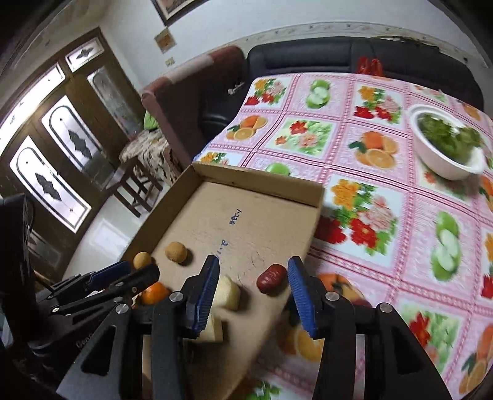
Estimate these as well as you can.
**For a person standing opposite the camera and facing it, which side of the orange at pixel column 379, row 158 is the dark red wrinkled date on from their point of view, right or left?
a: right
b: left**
a

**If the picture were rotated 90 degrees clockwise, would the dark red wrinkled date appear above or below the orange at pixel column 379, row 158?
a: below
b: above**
b

